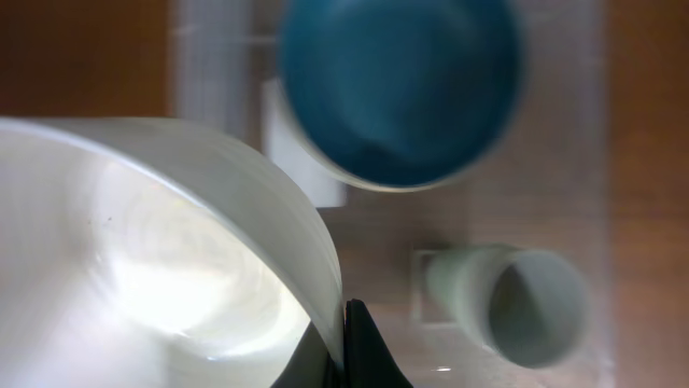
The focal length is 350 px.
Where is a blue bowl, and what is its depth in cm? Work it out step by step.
Position in the image: (401, 68)
Edge pixels: (285, 94), (517, 94)
Size in pixels = 517 - 285 = 232 px
Real size ≈ 20.2 cm
Distance = focal length × real size / size in pixels = 350 × 20.2 / 232 = 30.5 cm
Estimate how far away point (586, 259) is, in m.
0.378
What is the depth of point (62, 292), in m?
0.124
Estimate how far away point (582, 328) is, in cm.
22.5
